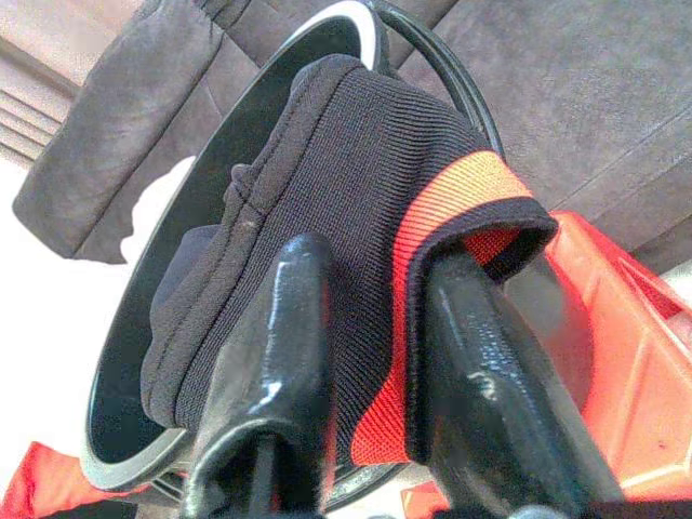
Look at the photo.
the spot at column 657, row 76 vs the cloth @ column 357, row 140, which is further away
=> The spot at column 657, row 76.
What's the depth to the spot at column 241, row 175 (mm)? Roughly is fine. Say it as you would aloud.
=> One hundred thirty-five millimetres.
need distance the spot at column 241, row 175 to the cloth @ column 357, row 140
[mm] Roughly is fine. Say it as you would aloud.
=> Forty-one millimetres.
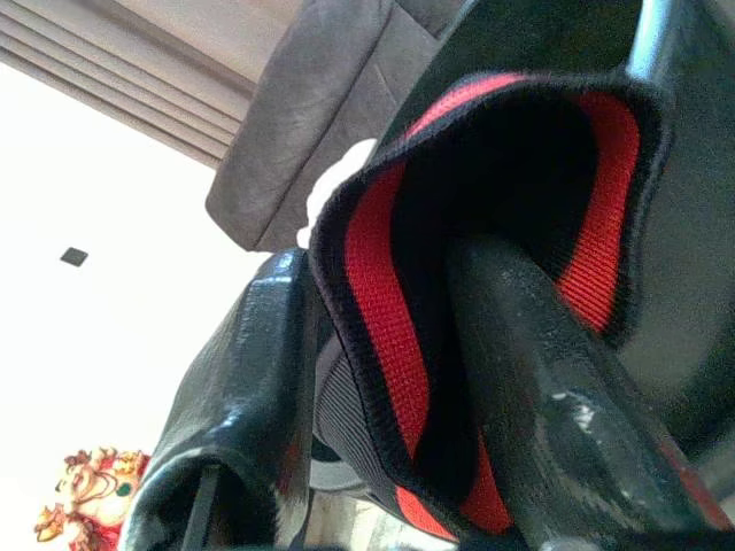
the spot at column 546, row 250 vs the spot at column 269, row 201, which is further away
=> The spot at column 269, row 201.
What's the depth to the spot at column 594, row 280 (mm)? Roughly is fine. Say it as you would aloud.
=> Eighty-two millimetres.
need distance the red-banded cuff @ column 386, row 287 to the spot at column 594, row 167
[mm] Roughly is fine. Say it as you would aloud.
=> Forty-two millimetres.
